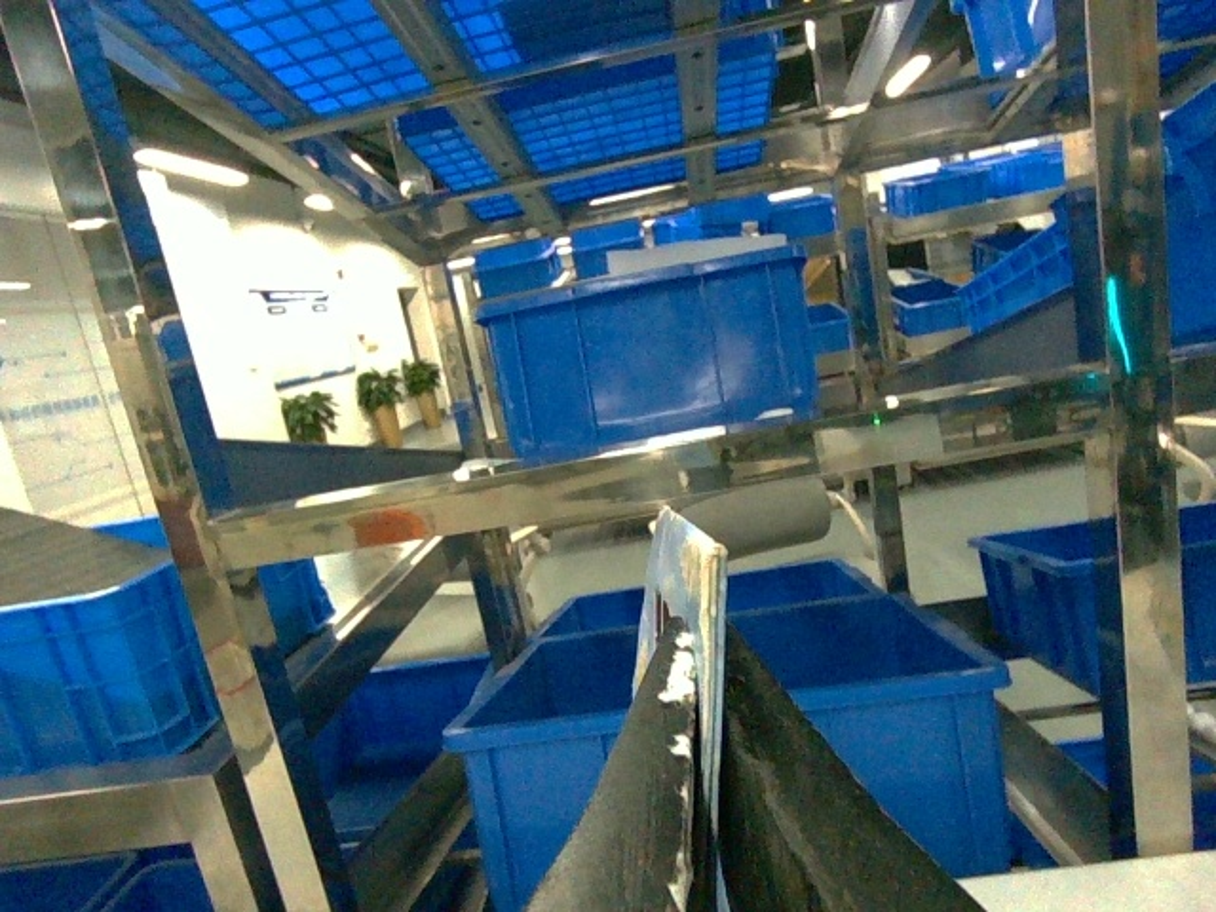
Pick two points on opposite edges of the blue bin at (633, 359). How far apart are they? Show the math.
Actual size ≈ 32.4 cm
Edge pixels: (498, 383), (809, 328)
Size in pixels = √((809 - 498)² + (383 - 328)²) = 316 px
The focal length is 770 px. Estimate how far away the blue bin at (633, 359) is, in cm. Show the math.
Depth = focal length · actual size / size in pixels = 770 · 32.4 / 316 = 78.9 cm
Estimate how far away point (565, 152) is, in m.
0.994
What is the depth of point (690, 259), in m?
0.805
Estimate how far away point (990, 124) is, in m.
1.072
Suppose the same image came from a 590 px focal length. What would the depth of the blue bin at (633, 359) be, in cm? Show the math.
Depth = focal length · actual size / size in pixels = 590 · 32.4 / 316 = 60.5 cm
